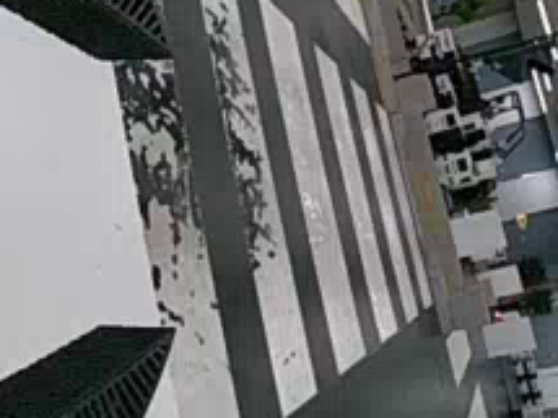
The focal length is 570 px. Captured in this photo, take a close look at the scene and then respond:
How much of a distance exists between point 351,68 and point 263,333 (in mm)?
3500

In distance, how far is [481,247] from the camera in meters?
8.384

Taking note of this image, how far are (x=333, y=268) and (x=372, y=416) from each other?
0.908 metres

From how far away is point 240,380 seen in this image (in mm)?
2124

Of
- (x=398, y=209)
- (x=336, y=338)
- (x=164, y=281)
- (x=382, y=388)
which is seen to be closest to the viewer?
(x=164, y=281)

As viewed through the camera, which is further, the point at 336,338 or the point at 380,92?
the point at 380,92

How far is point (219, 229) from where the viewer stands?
2.263 meters

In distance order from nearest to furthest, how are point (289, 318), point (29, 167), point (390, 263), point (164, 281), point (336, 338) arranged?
point (29, 167), point (164, 281), point (289, 318), point (336, 338), point (390, 263)

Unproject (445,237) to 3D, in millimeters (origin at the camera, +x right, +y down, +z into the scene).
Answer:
(2155, 374, 7081)

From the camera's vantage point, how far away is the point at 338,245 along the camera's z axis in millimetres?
3547

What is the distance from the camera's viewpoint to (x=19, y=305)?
1.357ft

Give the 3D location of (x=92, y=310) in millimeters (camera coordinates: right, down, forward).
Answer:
(-142, 79, 470)

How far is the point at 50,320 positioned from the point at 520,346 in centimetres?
1093.5

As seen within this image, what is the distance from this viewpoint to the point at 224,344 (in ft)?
6.843

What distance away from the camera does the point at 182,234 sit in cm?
201.6

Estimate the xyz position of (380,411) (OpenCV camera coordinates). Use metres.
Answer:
(0.639, 1.264, 3.497)

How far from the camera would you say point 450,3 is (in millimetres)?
14273

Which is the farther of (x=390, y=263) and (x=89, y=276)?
(x=390, y=263)

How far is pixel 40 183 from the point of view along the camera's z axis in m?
0.458

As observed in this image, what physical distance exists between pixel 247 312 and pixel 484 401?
693.1 cm

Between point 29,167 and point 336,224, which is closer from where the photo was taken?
point 29,167

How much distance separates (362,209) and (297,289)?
65.59 inches

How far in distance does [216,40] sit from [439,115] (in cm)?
692.7
